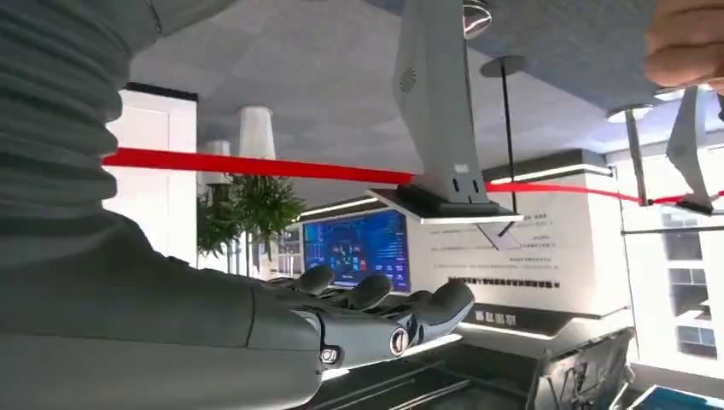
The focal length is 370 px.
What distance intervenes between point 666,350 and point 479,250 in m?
2.67

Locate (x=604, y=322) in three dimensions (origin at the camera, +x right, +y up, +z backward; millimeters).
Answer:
(2908, -1385, -4401)

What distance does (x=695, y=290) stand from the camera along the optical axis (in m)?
4.64

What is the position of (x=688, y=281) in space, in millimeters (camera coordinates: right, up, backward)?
(4173, -950, -4688)

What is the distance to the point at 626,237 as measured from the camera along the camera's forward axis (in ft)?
17.00

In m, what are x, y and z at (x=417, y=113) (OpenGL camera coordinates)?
(0.191, 0.333, -1.307)

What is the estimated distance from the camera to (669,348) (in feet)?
15.71

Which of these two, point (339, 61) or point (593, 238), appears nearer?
point (339, 61)

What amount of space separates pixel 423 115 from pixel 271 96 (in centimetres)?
169.4

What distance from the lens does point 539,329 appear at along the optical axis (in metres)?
4.89

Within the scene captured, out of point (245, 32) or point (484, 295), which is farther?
point (484, 295)

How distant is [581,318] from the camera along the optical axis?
4.47 meters

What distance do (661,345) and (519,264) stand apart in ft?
6.83

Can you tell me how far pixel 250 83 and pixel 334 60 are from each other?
24.32 inches

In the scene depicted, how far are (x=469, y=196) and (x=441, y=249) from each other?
16.952 ft

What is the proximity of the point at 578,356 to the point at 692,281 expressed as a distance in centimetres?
351.0

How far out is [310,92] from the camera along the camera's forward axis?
260.1 cm

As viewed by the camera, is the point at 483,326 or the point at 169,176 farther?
the point at 483,326

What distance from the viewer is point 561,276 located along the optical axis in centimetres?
470.6

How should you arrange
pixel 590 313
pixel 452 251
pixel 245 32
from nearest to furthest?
pixel 245 32 < pixel 590 313 < pixel 452 251

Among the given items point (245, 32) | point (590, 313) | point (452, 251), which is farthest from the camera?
point (452, 251)

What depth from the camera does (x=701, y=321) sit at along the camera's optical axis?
457.7 cm

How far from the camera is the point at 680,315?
15.493 feet
